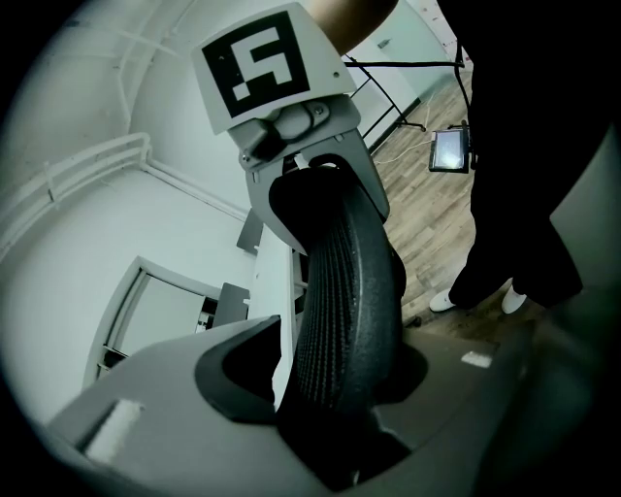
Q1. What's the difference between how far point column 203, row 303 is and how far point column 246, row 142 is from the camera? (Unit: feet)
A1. 3.3 feet

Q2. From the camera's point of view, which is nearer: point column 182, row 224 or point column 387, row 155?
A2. point column 182, row 224

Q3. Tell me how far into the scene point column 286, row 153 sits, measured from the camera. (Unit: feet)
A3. 0.4 feet

